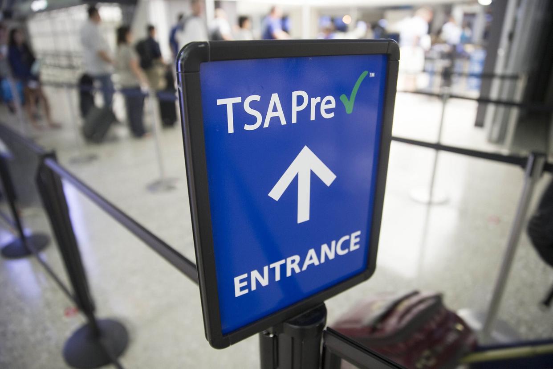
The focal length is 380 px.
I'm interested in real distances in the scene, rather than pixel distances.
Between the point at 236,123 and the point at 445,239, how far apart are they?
2386 millimetres

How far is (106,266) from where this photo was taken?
225 cm

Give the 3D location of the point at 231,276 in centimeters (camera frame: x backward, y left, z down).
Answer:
(-51, 6, 12)

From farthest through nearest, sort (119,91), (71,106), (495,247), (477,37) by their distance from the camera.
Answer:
(477,37) > (71,106) > (119,91) > (495,247)

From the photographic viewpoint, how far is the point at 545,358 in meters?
1.02

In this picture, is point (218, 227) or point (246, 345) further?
point (246, 345)

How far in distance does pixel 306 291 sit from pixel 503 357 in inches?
33.7

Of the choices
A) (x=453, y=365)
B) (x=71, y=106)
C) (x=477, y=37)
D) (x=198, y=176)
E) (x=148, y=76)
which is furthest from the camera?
(x=477, y=37)

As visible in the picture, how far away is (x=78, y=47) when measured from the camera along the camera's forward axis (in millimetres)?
11852

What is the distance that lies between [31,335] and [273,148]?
186 cm

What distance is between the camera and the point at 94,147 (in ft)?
15.6

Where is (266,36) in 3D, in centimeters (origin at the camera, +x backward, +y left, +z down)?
(-562, 15, -222)

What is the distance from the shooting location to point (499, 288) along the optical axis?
62.0 inches

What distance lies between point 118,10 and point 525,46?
11.6 m

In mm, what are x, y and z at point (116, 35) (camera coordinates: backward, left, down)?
(-4773, 2030, -1894)

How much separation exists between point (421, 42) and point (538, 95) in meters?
4.41

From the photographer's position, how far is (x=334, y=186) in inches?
22.5

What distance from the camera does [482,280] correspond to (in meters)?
2.07

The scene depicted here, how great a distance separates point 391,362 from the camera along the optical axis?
1.63ft

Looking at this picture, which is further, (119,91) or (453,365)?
(119,91)

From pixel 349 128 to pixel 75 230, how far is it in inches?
103

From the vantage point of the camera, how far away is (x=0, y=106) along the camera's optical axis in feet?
25.3
